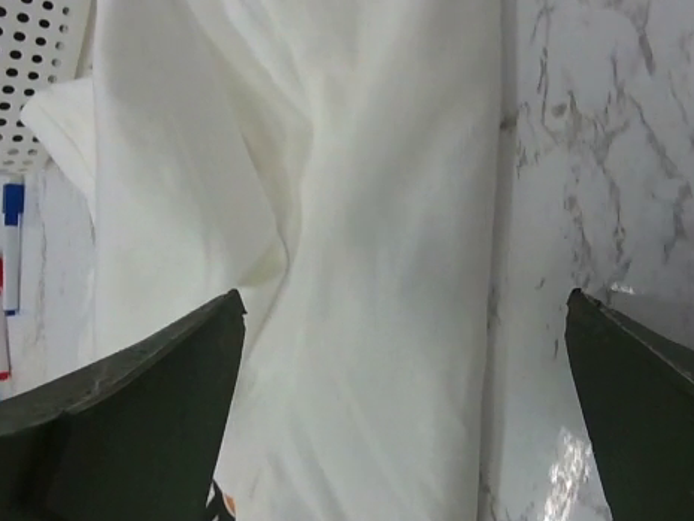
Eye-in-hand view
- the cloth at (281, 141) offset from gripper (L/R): left 4.6 centimetres
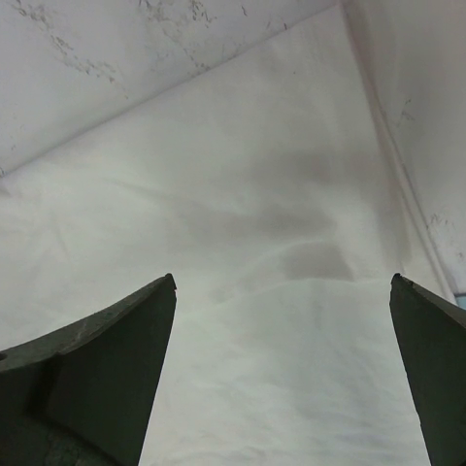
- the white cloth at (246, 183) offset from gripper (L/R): left 2.0 centimetres
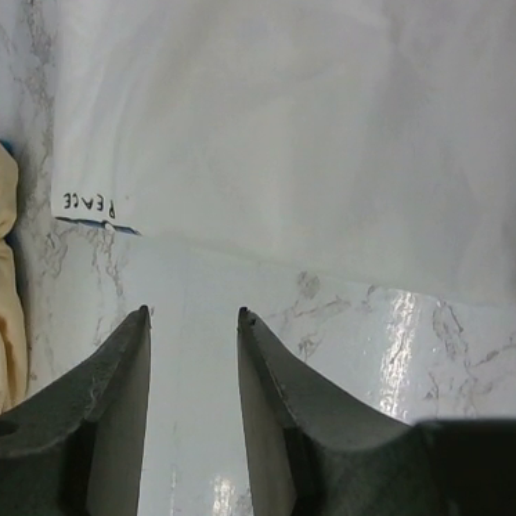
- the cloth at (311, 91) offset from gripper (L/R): right 4.4 centimetres
